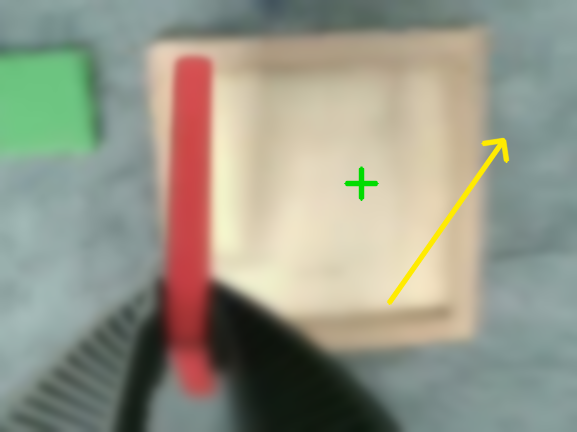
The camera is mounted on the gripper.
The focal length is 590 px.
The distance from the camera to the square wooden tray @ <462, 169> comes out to 22.0 centimeters.
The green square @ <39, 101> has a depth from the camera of 18.7 centimeters.
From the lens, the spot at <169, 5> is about 19.7 centimeters away.
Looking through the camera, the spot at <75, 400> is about 8.5 centimeters away.
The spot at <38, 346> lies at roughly 22.0 centimeters from the camera.
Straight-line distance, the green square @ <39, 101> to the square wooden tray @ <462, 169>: 14.8 centimeters.
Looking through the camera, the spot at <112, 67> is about 20.0 centimeters away.
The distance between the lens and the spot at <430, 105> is 21.0 centimeters.
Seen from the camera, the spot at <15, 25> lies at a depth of 19.0 centimeters.
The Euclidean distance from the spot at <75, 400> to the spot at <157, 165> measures 13.2 centimeters.
